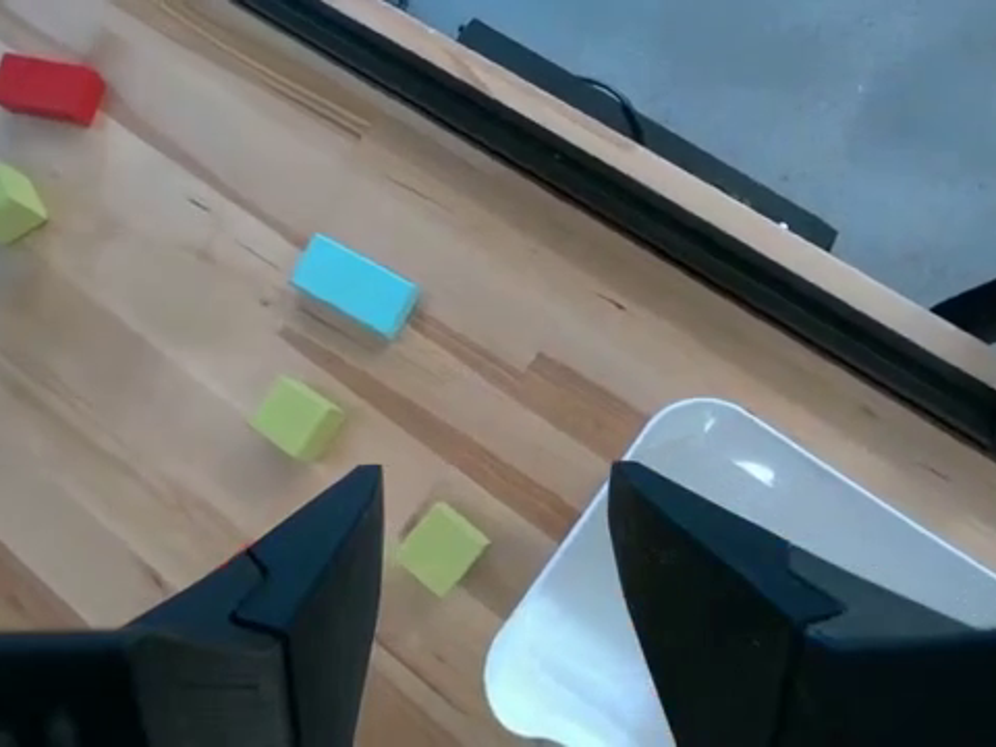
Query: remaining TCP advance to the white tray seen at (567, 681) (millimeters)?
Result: ~145 millimeters
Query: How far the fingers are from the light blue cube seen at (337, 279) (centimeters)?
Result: ~25.4 centimeters
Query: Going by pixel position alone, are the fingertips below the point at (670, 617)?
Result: no
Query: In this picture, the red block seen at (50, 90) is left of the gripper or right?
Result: left
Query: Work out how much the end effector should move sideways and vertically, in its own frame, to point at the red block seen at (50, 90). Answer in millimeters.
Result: 242 millimeters to the left, 74 millimeters up
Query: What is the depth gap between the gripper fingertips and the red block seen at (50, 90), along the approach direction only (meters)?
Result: ~0.332 meters
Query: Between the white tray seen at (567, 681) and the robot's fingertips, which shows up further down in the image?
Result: the white tray seen at (567, 681)
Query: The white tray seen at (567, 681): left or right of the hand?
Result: right
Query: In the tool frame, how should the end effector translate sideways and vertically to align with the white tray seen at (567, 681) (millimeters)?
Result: 48 millimeters to the right, 187 millimeters down
